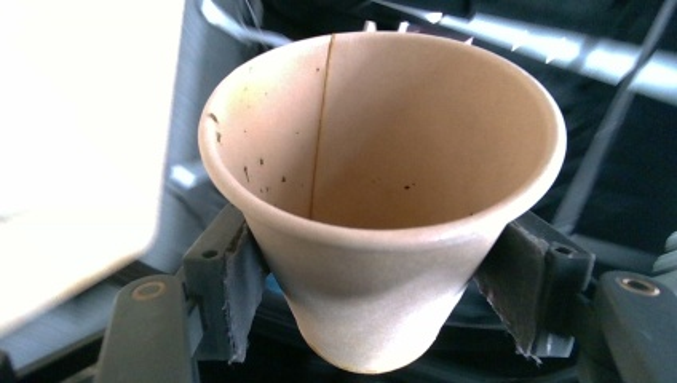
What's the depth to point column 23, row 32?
23.2 centimeters
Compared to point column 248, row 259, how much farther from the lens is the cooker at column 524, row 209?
no cooker in this image
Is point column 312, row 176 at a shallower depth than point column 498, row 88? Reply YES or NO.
NO
